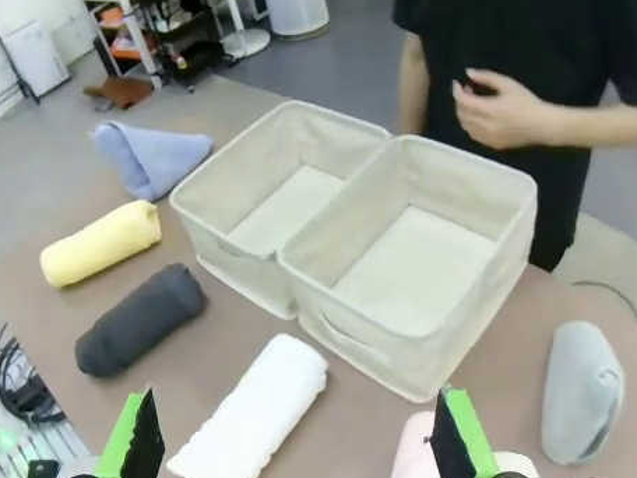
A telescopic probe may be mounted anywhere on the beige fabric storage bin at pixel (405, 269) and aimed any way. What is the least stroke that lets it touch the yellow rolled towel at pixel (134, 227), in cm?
30.1 centimeters
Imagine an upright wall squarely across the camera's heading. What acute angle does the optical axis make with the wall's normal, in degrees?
46 degrees
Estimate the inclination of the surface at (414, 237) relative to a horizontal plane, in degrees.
1 degree
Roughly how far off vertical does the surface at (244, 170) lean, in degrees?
0 degrees
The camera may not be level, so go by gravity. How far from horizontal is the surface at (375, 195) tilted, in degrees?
87 degrees
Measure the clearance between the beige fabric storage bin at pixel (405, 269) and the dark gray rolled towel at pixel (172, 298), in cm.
14.0 centimeters
